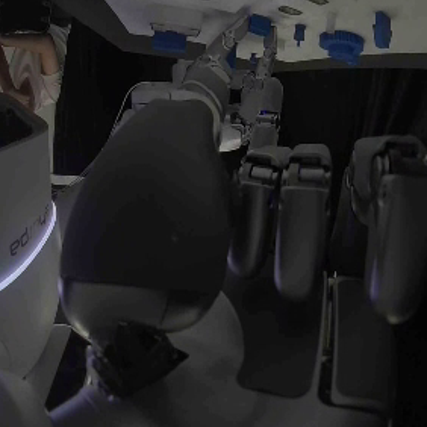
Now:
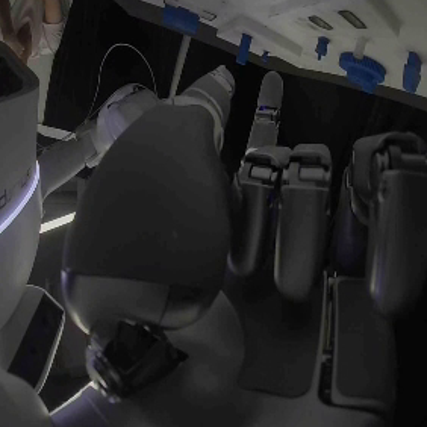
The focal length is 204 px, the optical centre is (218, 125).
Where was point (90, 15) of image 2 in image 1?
[85, 60]
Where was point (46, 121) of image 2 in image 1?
[56, 170]
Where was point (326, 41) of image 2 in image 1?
[302, 27]
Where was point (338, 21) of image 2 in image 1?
[303, 4]
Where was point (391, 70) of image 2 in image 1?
[367, 36]
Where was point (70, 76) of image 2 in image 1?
[73, 122]
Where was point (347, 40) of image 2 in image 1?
[318, 19]
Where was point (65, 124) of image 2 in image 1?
[75, 170]
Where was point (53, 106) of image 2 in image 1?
[61, 153]
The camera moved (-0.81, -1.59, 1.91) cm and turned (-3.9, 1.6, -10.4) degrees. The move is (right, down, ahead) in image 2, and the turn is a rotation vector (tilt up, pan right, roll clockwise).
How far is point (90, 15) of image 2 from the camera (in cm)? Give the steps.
In image 1: (85, 60)
Lens distortion: too large to triangulate
Depth by eye ≈ 109.5 cm
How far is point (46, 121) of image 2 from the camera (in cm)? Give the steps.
In image 1: (56, 170)
Lens distortion: too large to triangulate
Depth by eye ≈ 119.2 cm
